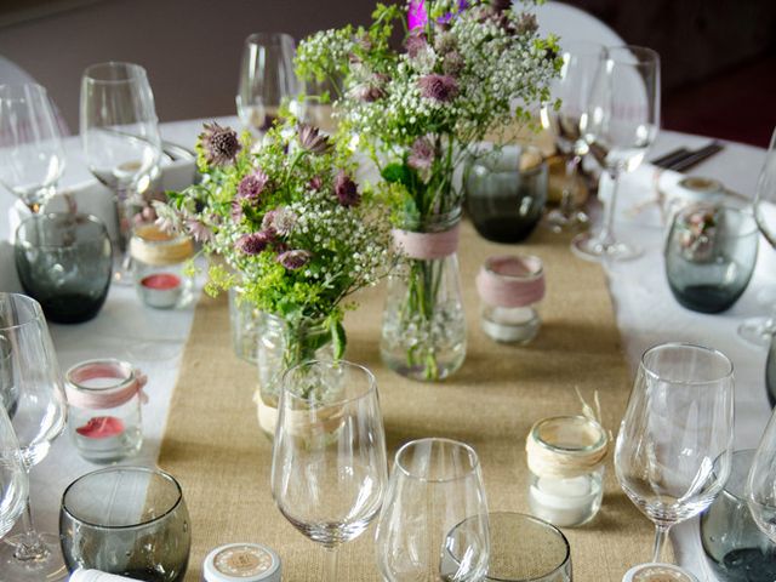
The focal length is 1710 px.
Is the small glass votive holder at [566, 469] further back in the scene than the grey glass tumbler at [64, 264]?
no

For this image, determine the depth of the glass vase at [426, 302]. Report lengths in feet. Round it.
Depth: 5 feet.

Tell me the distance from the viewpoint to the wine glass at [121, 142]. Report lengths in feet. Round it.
I'd say 5 feet.

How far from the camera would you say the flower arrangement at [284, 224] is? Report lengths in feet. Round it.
That's 4 feet.

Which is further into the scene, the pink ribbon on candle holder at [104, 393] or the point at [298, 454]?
It's the pink ribbon on candle holder at [104, 393].

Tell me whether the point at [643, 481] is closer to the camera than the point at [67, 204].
yes

